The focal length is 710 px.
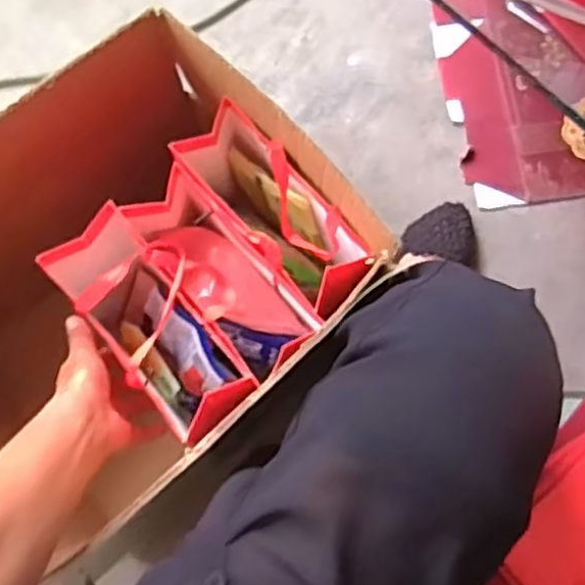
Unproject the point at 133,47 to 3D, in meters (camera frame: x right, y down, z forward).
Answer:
(-0.130, -0.204, 0.593)

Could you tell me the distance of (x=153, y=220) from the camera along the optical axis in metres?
0.643

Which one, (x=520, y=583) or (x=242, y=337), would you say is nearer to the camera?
(x=520, y=583)

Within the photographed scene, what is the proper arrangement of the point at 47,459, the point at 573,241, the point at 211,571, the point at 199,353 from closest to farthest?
the point at 211,571
the point at 47,459
the point at 199,353
the point at 573,241

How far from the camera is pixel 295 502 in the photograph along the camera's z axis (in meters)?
0.341

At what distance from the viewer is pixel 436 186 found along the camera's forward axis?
2.844 ft

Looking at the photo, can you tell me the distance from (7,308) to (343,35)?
54.0cm

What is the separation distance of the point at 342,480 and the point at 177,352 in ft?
1.291

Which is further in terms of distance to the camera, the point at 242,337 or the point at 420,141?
the point at 420,141

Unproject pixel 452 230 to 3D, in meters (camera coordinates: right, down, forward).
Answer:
(0.187, -0.073, 0.814)

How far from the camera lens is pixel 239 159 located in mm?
681

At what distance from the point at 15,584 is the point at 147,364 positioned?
31.4cm

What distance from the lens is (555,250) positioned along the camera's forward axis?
2.791ft

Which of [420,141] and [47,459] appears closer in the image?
[47,459]

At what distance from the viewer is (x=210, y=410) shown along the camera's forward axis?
562mm

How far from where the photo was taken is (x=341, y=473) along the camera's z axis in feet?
1.100

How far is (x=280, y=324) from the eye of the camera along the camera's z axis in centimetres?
61.4

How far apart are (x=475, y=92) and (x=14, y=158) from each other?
1.818 ft

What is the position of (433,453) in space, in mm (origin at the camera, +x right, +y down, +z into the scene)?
(66, 73, 328)

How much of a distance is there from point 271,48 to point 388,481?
28.35 inches

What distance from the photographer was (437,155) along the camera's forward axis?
87.2cm

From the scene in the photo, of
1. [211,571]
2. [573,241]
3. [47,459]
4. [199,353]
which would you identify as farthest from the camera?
[573,241]

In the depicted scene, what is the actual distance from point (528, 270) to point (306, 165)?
400 millimetres
